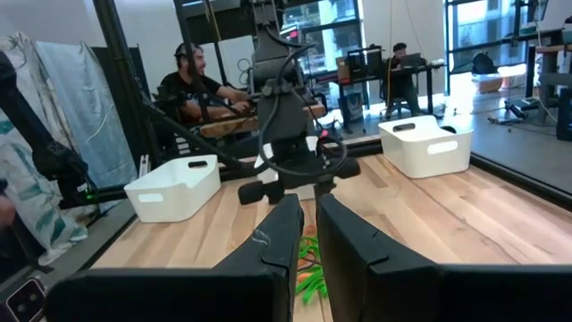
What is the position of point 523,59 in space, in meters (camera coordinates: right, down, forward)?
(3.147, -1.347, 3.810)

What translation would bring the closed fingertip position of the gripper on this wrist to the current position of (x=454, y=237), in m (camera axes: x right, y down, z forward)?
(0.217, 0.083, 0.280)

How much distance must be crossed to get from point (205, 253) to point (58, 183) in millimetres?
456

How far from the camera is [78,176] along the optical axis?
2.202 feet

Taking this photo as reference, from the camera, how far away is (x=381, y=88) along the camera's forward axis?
3.602 metres

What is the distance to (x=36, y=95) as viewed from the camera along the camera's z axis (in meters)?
1.574

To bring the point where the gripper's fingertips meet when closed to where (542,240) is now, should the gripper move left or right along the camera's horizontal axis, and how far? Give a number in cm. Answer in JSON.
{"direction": "right", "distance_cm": 30.4}

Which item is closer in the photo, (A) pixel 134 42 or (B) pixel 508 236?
(B) pixel 508 236

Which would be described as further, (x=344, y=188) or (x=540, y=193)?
(x=344, y=188)

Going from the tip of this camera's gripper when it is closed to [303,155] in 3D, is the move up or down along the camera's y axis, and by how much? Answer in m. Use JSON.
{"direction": "up", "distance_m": 0.027}

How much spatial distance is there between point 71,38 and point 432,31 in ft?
13.784

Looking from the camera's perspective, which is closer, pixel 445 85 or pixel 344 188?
pixel 344 188

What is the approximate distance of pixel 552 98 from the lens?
2.770m

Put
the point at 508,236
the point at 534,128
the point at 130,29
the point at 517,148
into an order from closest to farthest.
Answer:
the point at 508,236
the point at 517,148
the point at 534,128
the point at 130,29

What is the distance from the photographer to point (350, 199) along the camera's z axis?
548 millimetres

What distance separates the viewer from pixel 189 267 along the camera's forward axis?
42.8 cm

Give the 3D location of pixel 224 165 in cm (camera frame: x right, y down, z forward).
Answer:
(-16.8, 1.2, 81.2)

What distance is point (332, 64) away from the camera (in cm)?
388.4

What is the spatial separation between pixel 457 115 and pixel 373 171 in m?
3.668

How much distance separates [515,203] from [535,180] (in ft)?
0.210

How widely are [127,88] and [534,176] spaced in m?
0.850

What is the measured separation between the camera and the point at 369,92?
3778mm

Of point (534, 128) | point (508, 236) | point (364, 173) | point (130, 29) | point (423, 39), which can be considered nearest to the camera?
point (508, 236)

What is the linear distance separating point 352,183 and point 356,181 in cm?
1.7

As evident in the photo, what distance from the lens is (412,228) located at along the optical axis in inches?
16.76

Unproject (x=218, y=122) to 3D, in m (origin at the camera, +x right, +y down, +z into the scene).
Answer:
(-0.405, -0.240, 1.775)

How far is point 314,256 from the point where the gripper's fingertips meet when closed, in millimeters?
312
